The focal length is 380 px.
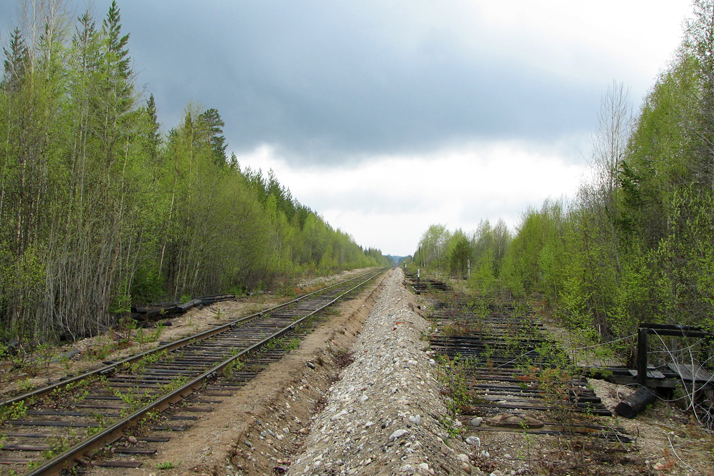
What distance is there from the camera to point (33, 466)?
376cm

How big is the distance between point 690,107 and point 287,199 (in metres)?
46.3

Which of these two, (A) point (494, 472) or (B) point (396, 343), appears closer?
(A) point (494, 472)

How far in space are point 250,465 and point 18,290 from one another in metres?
7.76

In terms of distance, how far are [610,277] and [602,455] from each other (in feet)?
22.6

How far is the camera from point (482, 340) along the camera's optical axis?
1134cm

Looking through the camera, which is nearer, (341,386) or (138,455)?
(138,455)

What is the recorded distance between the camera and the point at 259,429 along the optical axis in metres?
5.26

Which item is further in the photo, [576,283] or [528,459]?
[576,283]

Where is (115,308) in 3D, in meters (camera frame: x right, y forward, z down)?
(-7.59, 12.05, 2.22)

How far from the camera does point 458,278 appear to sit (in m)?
41.8

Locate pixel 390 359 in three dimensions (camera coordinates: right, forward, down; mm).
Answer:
(736, 8297, 2639)

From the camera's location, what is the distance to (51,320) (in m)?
9.44

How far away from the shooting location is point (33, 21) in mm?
9828

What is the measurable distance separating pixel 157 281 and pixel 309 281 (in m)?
19.7

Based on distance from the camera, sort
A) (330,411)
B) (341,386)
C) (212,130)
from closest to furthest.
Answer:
(330,411) → (341,386) → (212,130)

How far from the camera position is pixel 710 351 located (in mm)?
7289

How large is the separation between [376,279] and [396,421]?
36.9m

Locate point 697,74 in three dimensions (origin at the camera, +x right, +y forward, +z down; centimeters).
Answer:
(805, 905, -387)

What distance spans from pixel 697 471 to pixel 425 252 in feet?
246

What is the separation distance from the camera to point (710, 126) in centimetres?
853

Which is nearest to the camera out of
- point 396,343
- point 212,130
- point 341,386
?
point 341,386

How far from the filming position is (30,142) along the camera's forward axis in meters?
9.04
